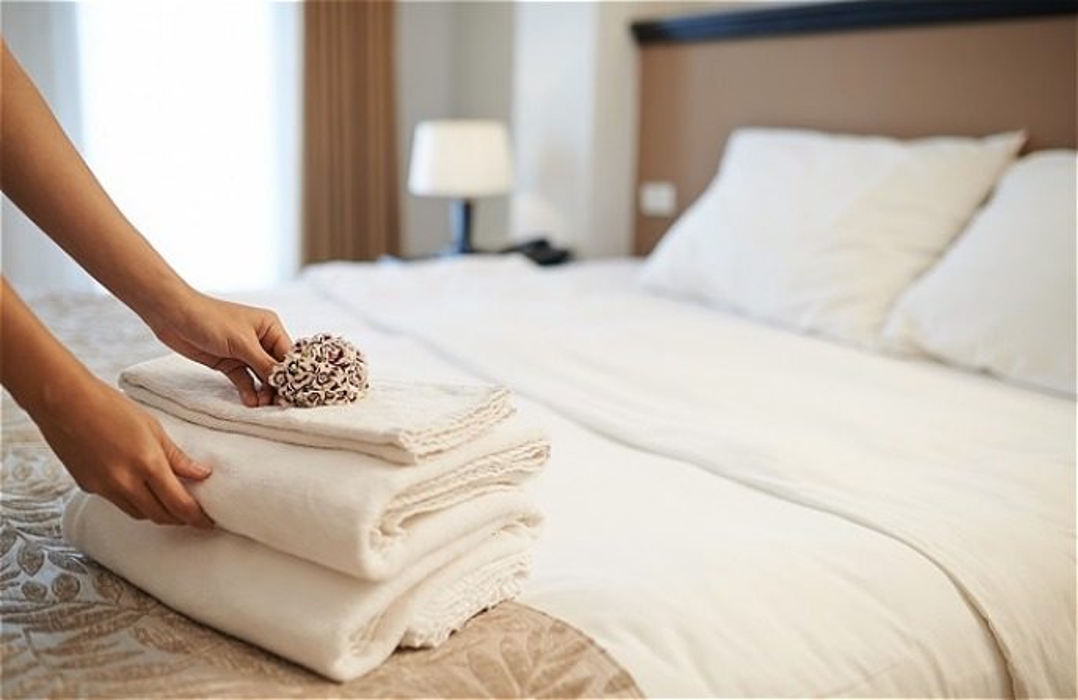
From where this photo was taken, how far away is the pillow on bed at 824,223 (feet)? Format: JSON
Answer: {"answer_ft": 10.0}
Depth-wise, which is further back, pixel 620,79 or pixel 25,349? Format: JSON
Answer: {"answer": "pixel 620,79"}
i need the depth for pixel 367,531
Measure in feet. Format: JSON
Answer: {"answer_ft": 5.3}
So is pixel 851,562 further from the camera than 13 ft, would you say? Format: JSON
Answer: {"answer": false}
